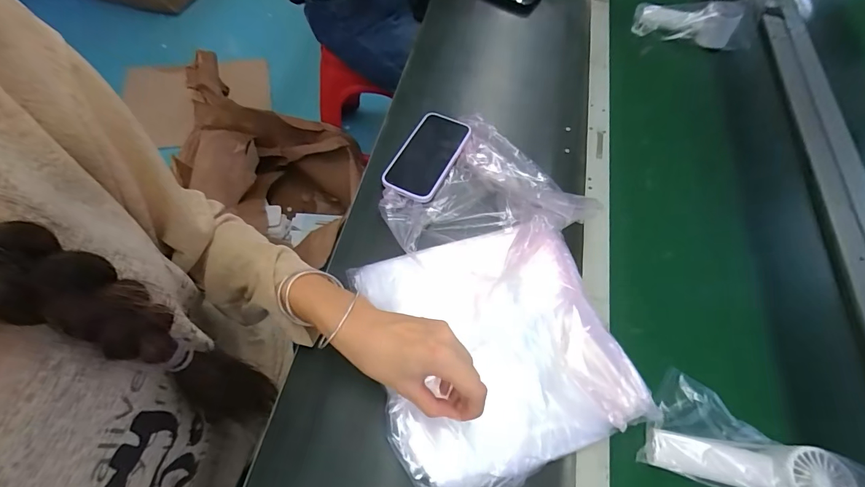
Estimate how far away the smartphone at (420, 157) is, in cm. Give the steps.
Opposite edges: (449, 117), (402, 195)
Physical size across the view ≈ 12.9 cm
Apparent size = √((449 - 402)² + (195 - 117)²) = 91 px
Focal length ≈ 400 px
Distance from the camera = focal length · physical size / apparent size = 400 · 12.9 / 91 = 56.7 cm
